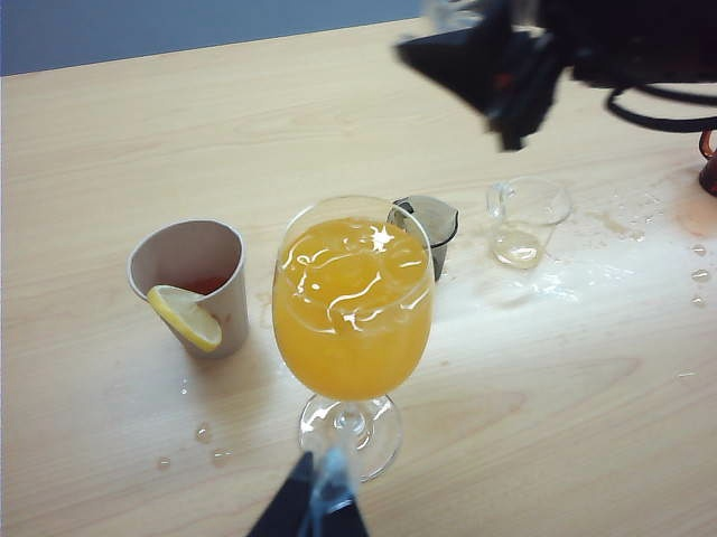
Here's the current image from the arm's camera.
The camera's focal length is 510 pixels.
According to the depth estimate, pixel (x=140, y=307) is 16.8 inches from the camera.
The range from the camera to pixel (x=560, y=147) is 22.5 inches.
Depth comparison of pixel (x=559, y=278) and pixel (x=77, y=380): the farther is pixel (x=559, y=278).
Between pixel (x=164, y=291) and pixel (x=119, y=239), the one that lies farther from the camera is pixel (x=119, y=239).
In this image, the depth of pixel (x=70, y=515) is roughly 12.9 inches.
